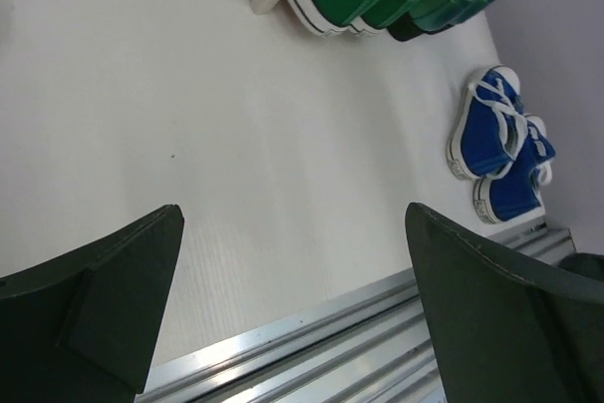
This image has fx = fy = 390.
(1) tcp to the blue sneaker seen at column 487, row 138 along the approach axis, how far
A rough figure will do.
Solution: Approx. 0.28 m
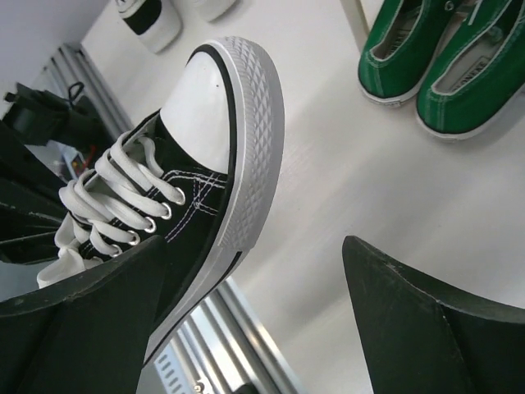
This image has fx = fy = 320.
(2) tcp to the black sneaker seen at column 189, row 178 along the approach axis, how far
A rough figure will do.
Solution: Approx. 0.03 m
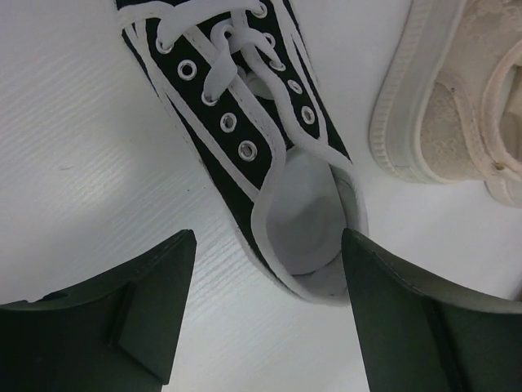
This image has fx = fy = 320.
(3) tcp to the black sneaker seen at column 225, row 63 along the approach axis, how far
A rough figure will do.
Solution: Approx. 0.04 m
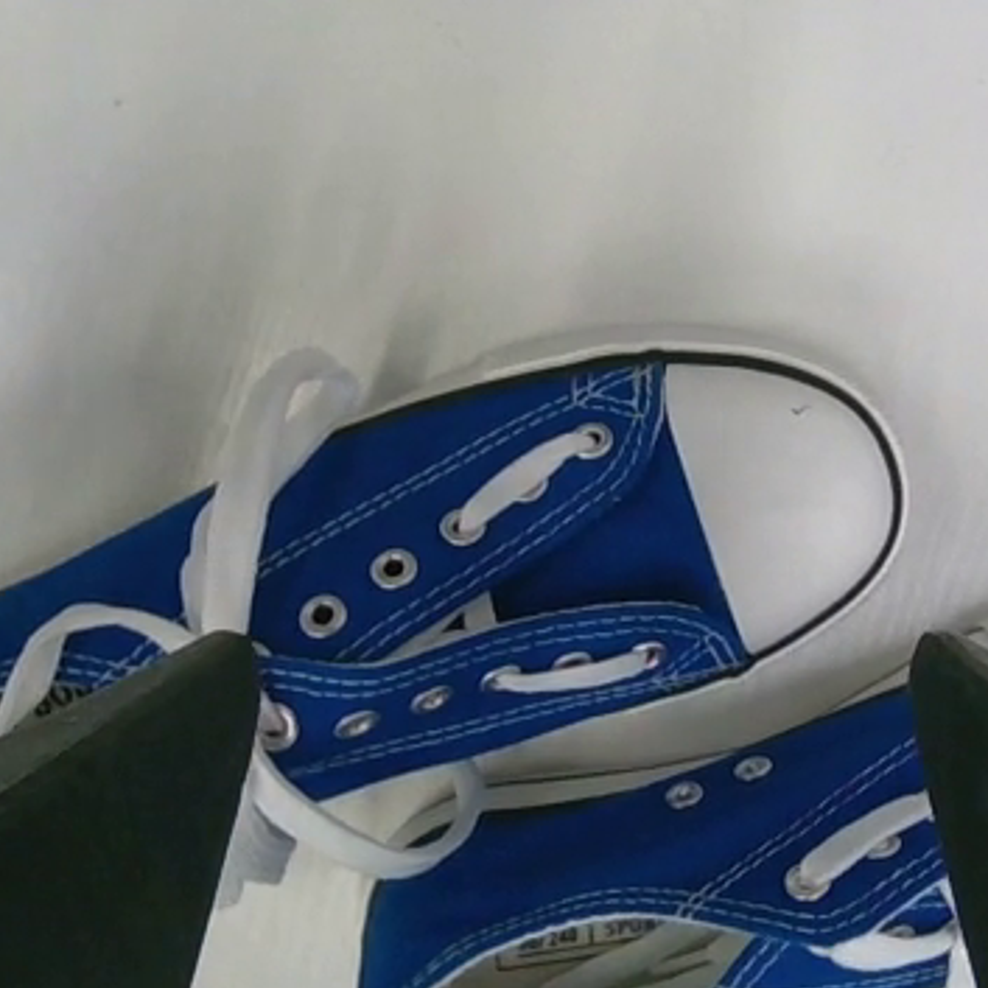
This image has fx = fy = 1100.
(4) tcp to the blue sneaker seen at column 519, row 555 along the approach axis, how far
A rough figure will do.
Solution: Approx. 0.06 m
